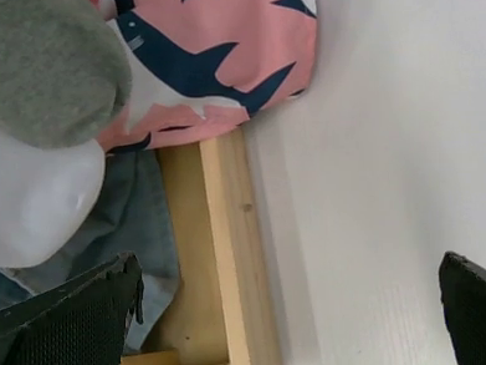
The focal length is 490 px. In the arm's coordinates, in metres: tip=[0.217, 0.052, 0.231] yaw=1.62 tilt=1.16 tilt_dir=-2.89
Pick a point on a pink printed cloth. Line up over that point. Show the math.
Pink printed cloth: at (213, 30)
Going straight down, the gripper lands at: (420, 293)
Error right in the image ~ -0.120 m
Error up in the image ~ 0.183 m
Image right, in the arm's axes = (cos(yaw), sin(yaw)) = (cos(1.62), sin(1.62)) = (-0.049, 0.999)
Image up, in the arm's axes = (-sin(yaw), cos(yaw)) = (-0.999, -0.049)
Move = error right * image right + error up * image up = -0.120 * (-0.049, 0.999) + 0.183 * (-0.999, -0.049) = (-0.177, -0.129) m
New position = tip + move = (0.217, 0.052) + (-0.177, -0.129) = (0.040, -0.077) m
Distance to move = sqrt((-0.177)**2 + (-0.129)**2) = 0.219 m
Lined up before the move (within 0.02 m)? 0.219 >= 0.02, so no
